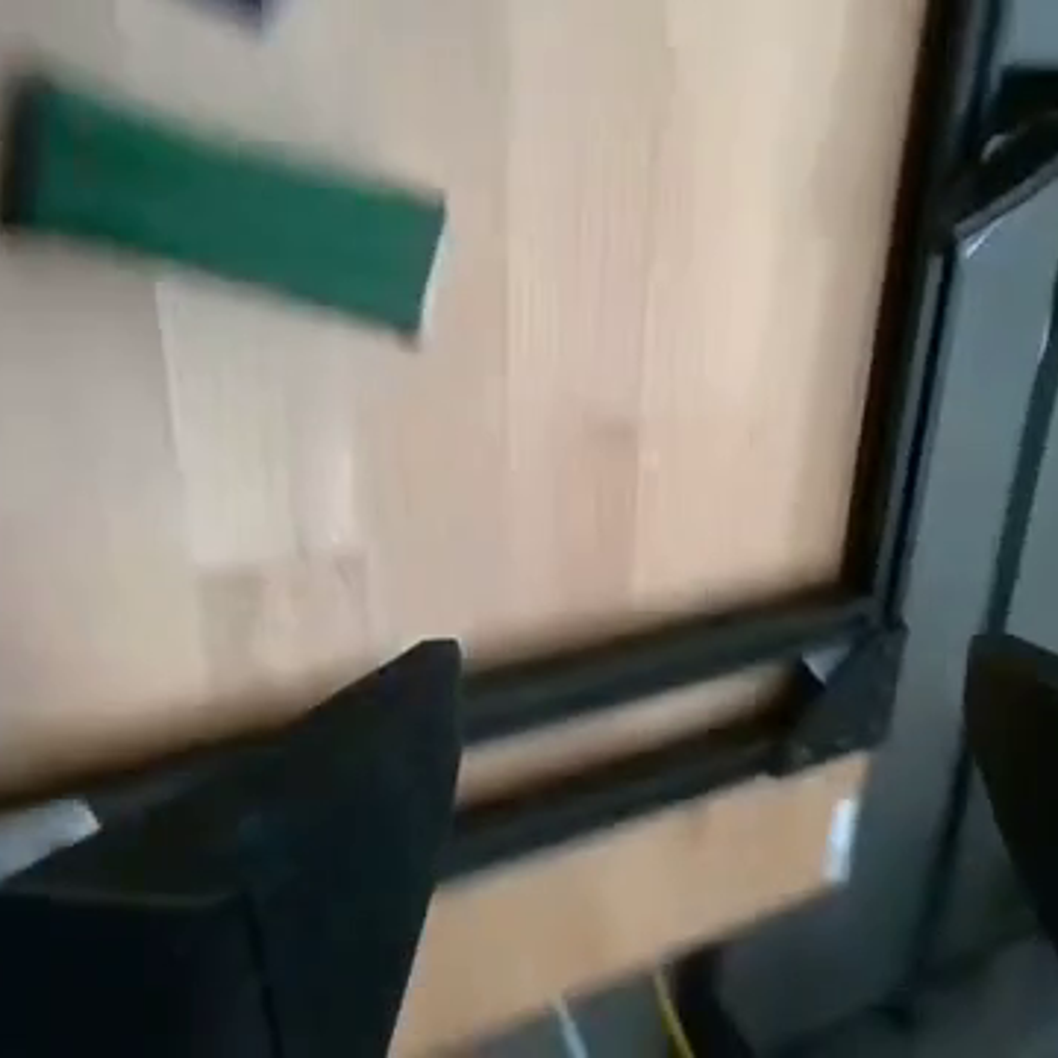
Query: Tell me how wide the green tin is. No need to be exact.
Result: roughly 3cm
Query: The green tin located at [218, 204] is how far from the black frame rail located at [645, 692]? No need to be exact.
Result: roughly 22cm
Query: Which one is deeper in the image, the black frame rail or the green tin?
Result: the black frame rail
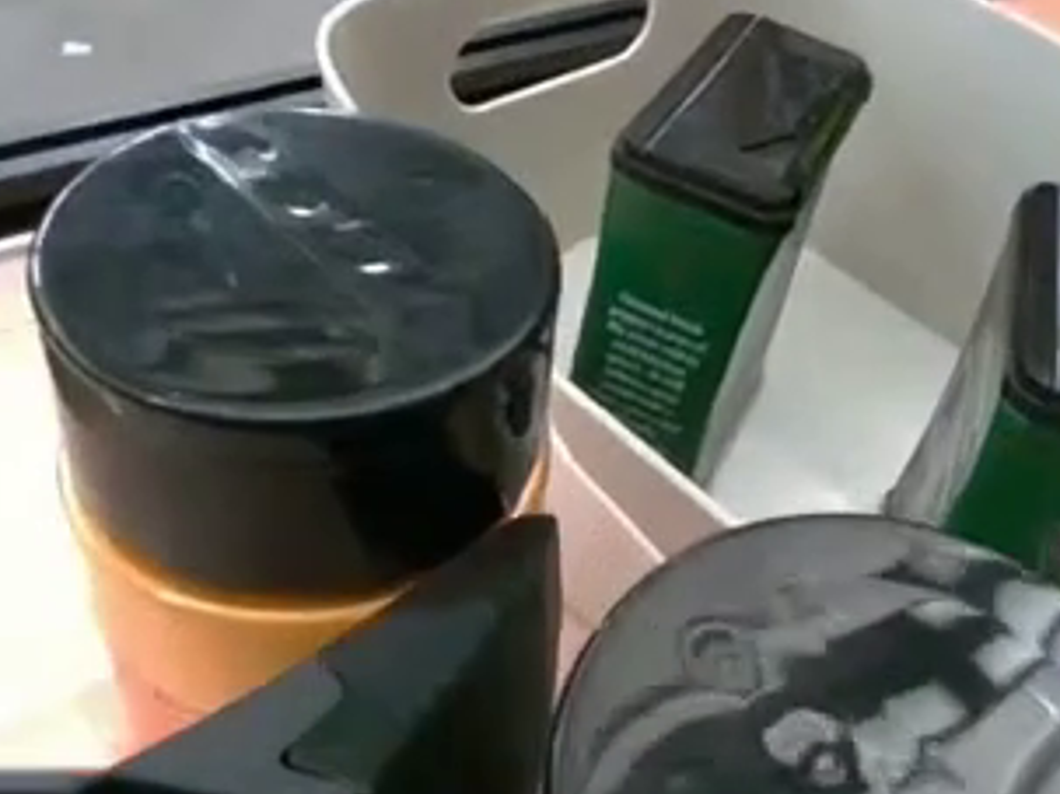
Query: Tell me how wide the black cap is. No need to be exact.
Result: roughly 4cm
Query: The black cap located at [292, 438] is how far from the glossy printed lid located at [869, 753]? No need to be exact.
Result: roughly 5cm
